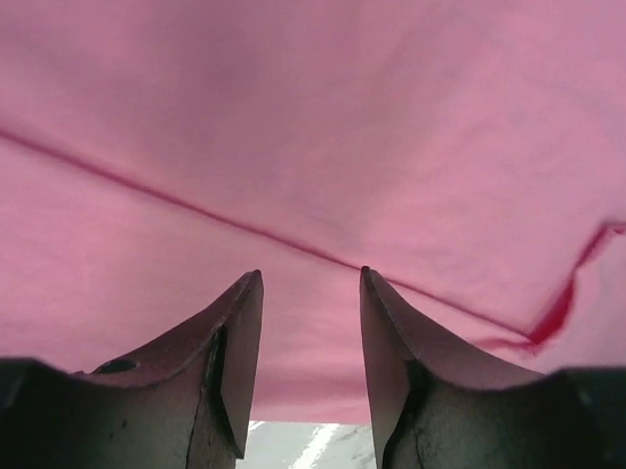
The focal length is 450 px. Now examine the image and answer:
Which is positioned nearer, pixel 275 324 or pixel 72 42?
pixel 72 42

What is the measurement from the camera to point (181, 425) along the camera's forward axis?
0.063 meters

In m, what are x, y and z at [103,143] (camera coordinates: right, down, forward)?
(-0.077, -0.034, 0.164)

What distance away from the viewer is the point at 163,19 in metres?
0.152

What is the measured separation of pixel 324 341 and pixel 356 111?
12.9 cm

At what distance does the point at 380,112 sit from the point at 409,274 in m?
0.096

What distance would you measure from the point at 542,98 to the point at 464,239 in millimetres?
83

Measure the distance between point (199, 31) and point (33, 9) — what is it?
0.168 ft

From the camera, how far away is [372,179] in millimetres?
212

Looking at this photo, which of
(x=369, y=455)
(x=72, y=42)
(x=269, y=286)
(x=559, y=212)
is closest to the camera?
(x=72, y=42)

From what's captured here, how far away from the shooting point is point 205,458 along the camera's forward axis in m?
0.076

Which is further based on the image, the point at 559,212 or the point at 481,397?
the point at 559,212

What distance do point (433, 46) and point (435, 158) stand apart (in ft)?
0.173

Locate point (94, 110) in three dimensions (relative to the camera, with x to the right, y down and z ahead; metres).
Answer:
(-0.078, -0.044, 0.157)

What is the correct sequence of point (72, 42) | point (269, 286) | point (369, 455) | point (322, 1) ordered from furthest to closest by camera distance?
point (369, 455)
point (269, 286)
point (322, 1)
point (72, 42)

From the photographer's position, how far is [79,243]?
178 mm

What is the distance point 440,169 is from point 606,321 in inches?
9.21

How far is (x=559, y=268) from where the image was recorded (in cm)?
29.8

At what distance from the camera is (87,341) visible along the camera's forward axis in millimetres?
200

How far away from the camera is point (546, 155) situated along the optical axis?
9.64 inches

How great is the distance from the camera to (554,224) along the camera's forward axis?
275mm

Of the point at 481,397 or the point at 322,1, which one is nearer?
the point at 481,397

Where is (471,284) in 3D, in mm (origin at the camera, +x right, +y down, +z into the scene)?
(97, 31, 274)
